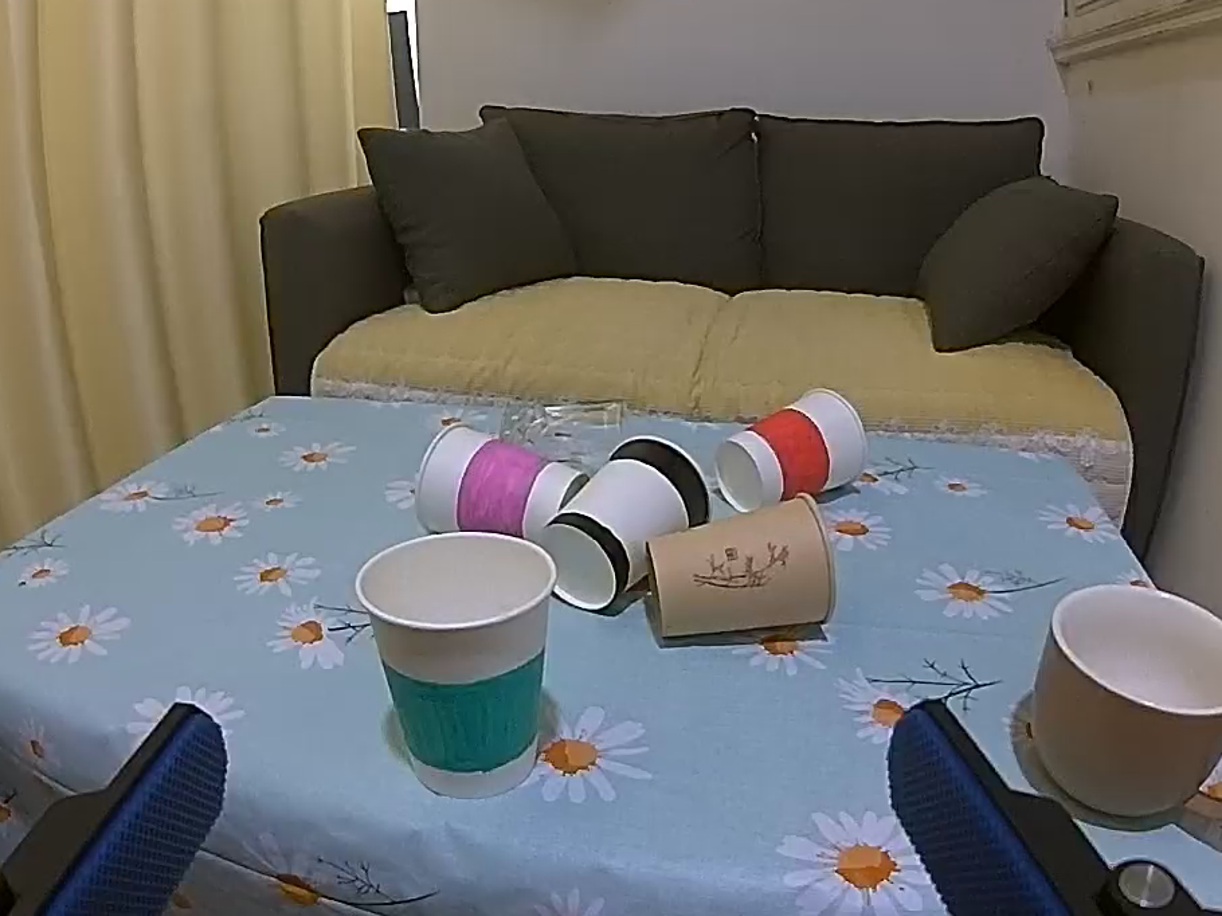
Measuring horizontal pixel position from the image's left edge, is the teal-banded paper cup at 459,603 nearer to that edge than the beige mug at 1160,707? Yes
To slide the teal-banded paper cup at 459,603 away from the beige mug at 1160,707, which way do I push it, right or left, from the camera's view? Left
